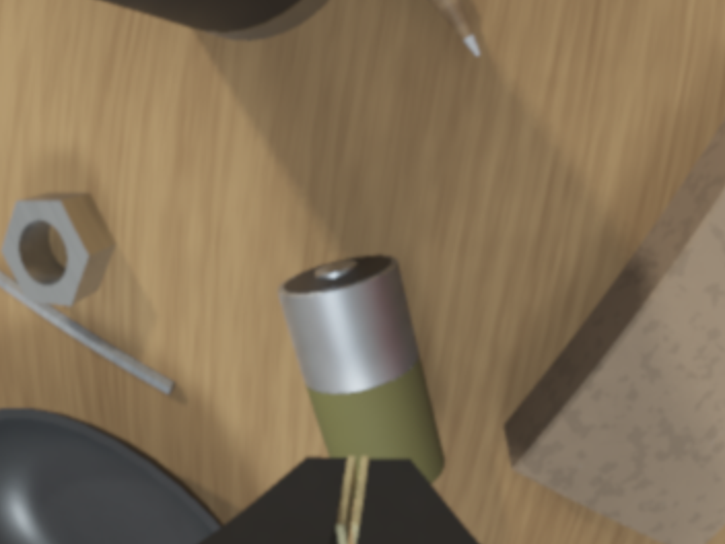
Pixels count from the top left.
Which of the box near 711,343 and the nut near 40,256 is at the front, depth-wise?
the box
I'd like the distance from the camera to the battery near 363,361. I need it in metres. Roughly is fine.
~0.11m
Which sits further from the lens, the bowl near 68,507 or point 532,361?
the bowl near 68,507
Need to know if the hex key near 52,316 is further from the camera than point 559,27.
yes
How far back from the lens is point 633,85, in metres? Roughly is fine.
~0.11m
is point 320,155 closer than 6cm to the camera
no
